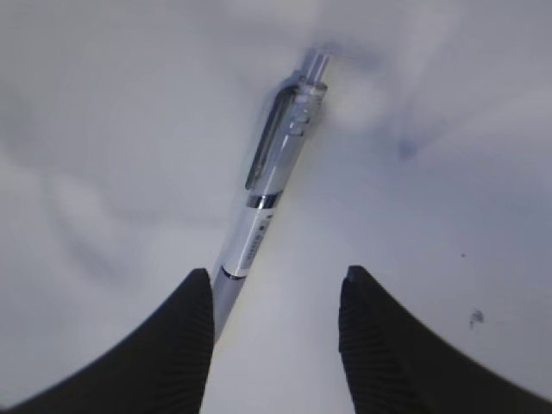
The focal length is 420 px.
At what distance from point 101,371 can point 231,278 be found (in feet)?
0.34

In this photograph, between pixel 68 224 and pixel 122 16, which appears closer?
pixel 122 16

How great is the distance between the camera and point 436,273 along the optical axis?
17.0 cm

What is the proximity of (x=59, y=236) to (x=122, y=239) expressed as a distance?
0.03 meters

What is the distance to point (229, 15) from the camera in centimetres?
14.9

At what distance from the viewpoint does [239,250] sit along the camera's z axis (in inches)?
6.69

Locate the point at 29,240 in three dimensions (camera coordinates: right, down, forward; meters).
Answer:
(-0.116, 0.023, 0.200)

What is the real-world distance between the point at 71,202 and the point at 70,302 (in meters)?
0.06

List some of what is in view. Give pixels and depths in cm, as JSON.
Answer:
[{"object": "pen", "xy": [272, 181], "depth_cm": 15.9}]

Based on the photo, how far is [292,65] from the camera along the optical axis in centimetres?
15.1

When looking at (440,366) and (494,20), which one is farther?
(494,20)

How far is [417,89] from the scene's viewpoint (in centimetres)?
14.7

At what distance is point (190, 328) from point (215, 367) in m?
0.13

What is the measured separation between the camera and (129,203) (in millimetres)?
183

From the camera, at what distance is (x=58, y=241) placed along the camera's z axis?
197 mm

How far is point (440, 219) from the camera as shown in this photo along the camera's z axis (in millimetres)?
162

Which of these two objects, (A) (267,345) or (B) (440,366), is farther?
(A) (267,345)

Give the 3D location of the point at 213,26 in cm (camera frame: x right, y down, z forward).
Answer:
(-2.3, -5.8, 15.2)
